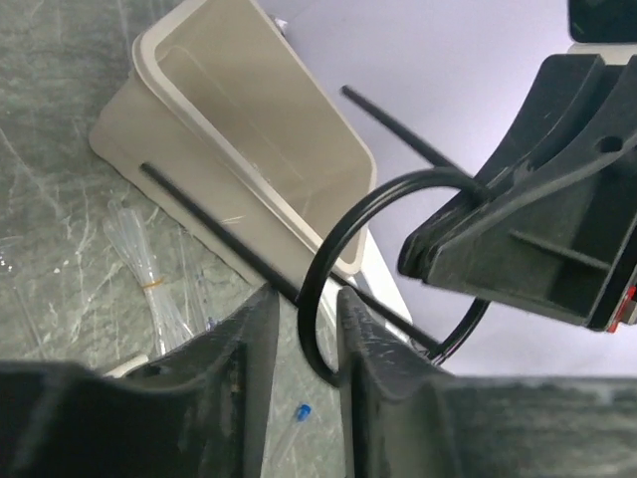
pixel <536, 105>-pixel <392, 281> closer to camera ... Pixel <536, 105>.
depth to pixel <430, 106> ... 74.3 cm.
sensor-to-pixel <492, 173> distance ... 15.0 cm.
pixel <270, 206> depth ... 38.5 cm.
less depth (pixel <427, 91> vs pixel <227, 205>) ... Pixel <227, 205>.
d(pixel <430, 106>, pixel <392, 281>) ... 31.6 cm.
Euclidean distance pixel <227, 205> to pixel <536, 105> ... 29.5 cm.
